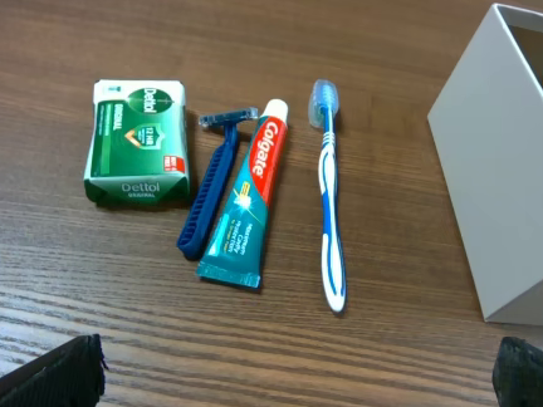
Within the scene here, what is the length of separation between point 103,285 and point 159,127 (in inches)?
3.88

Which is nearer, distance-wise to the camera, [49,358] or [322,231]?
[49,358]

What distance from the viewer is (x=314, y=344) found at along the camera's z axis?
0.21 m

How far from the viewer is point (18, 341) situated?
0.20 m

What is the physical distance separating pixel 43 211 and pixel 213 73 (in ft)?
0.56

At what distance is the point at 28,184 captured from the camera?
0.829 ft

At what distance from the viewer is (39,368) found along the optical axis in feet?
0.25

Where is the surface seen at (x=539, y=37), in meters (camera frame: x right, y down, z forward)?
(0.184, -0.114, 0.266)

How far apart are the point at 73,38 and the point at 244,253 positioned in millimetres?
244

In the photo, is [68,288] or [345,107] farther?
[345,107]

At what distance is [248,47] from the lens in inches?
14.68

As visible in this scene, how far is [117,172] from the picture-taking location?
0.24 metres

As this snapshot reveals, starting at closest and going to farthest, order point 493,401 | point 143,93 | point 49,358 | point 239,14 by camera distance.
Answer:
point 49,358 < point 493,401 < point 143,93 < point 239,14

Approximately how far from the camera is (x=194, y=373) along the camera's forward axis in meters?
0.20

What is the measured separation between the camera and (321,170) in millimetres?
273

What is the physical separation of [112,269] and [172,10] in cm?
27.1

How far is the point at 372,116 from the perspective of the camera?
0.34 metres

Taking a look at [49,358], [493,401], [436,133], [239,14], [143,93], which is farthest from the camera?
[239,14]

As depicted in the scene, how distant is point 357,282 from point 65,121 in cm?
22.2

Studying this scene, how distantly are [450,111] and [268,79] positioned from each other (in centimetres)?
15.0

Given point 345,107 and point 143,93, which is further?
point 345,107

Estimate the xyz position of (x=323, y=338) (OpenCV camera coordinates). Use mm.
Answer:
(29, 73, 218)

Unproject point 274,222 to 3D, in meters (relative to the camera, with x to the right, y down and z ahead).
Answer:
(0.003, 0.012, 0.259)
